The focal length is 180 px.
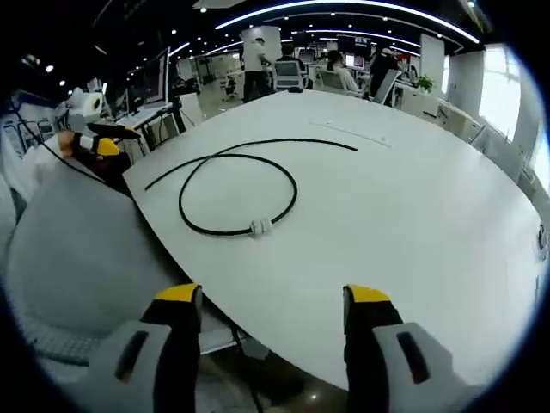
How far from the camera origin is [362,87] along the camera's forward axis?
2.197 meters

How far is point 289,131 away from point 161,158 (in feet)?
1.417

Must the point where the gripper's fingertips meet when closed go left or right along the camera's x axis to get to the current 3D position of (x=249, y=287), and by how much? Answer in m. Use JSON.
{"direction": "left", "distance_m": 0.036}

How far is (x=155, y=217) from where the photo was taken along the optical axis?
32.0 centimetres

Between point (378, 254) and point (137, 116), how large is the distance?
0.929 metres

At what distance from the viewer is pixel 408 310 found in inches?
6.23

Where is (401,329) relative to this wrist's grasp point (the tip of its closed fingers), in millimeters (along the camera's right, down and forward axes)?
(44, -15, -82)

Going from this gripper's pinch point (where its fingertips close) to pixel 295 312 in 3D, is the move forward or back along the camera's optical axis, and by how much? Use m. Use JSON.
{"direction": "forward", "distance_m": 0.061}

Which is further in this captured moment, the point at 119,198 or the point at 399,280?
the point at 119,198

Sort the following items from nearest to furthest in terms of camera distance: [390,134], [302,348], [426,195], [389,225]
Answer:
[302,348] < [389,225] < [426,195] < [390,134]

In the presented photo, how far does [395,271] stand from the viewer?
0.660 ft

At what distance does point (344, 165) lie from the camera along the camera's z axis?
1.235ft

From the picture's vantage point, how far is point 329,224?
0.272 metres

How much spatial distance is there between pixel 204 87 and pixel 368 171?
5.793 m

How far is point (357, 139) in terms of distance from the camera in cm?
46.2

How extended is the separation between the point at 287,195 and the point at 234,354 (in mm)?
265

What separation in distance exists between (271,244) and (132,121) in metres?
0.725

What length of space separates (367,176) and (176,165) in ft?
1.615

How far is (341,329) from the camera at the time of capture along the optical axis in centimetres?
16.4

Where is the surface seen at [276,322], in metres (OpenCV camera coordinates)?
(0.002, 0.135, 0.181)

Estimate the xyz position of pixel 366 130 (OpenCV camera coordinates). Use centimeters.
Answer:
(30.6, -25.5, 50.9)

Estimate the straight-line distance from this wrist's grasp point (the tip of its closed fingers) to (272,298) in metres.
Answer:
0.093

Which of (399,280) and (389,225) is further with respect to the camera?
(389,225)

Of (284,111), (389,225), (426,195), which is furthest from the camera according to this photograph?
(284,111)

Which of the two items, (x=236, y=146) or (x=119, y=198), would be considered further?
(x=236, y=146)

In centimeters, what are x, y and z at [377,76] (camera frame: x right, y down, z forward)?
(132.5, -168.3, 158.8)

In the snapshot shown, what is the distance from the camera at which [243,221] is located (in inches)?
11.52
